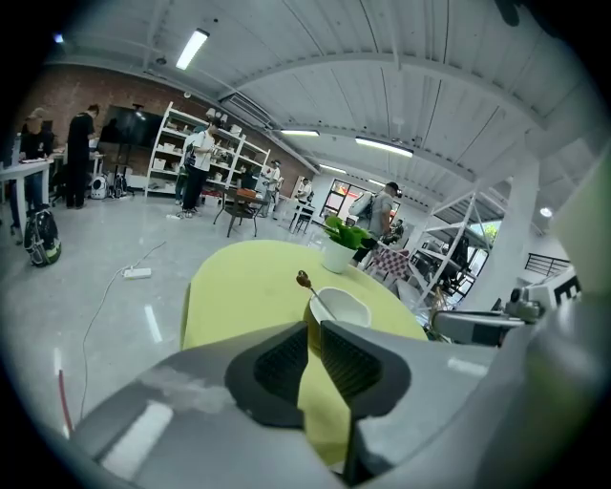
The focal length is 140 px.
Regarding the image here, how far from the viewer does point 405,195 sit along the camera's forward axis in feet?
13.55

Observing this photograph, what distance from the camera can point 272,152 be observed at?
3.98 m

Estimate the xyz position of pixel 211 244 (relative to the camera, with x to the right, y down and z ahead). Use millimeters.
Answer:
(-1206, -49, 1591)

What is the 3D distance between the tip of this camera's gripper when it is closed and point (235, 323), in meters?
0.13

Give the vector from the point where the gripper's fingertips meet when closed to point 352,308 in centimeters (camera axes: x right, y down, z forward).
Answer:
(6.2, 4.3, 10.3)

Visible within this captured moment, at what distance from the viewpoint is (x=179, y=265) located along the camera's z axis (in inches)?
40.72

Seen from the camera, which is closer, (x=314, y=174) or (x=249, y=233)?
(x=249, y=233)

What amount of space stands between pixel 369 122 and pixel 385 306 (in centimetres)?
308.3

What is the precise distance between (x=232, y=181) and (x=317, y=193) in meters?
2.63

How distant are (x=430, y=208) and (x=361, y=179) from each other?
2510 mm

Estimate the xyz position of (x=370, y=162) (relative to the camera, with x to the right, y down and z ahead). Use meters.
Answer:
(1.759, -2.416, 3.553)

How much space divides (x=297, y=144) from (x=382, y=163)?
2.81 metres

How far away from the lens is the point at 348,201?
425.3 centimetres

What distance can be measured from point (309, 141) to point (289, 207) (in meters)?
2.26

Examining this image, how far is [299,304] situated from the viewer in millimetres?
261

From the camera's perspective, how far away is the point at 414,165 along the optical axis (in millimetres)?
2588

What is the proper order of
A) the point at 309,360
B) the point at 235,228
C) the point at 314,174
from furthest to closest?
the point at 314,174 → the point at 235,228 → the point at 309,360

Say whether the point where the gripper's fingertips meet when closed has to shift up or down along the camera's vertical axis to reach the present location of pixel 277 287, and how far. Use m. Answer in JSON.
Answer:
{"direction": "down", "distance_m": 0.027}

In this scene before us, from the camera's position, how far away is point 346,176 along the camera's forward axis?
4260 millimetres

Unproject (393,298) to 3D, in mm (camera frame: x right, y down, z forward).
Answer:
(301, 179, 452)

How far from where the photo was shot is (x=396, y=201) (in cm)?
427.8

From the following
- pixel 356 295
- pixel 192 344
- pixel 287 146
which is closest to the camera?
pixel 192 344

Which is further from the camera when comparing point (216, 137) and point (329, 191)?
point (329, 191)

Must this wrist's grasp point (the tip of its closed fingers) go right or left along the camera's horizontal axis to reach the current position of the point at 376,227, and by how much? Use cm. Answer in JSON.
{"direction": "right", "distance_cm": 84.5}

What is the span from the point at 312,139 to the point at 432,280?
4.33 m

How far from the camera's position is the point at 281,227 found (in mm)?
3461

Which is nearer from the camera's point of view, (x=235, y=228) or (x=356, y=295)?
(x=356, y=295)
